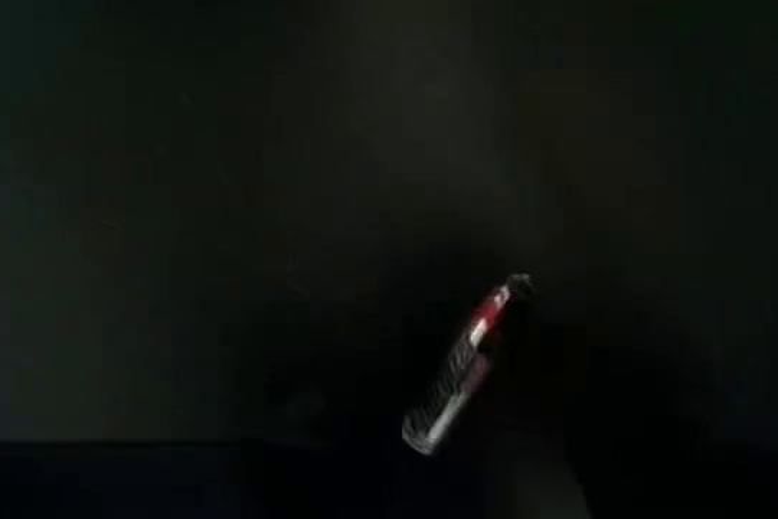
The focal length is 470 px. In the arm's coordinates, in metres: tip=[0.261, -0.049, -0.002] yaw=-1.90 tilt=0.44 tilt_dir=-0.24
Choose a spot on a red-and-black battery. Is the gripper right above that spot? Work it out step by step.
Red-and-black battery: at (430, 418)
Where the gripper would land: (471, 345)
Offset right in the picture ≈ -0.010 m
Offset up in the picture ≈ -0.017 m
Picture right, in the arm's axes = (cos(yaw), sin(yaw)) = (cos(-1.90), sin(-1.90)) = (-0.323, -0.946)
Picture up, in the arm's axes = (-sin(yaw), cos(yaw)) = (0.946, -0.323)
Move = offset right * picture right + offset up * picture up = -0.010 * (-0.323, -0.946) + (-0.017) * (0.946, -0.323) = (-0.013, 0.015) m
Goal = tip + move = (0.261, -0.049) + (-0.013, 0.015) = (0.248, -0.034) m
Length of the move = sqrt((-0.013)^2 + 0.015^2) = 0.01985 m
Lined up (within 0.02 m)? 0.01985 < 0.02, so yes
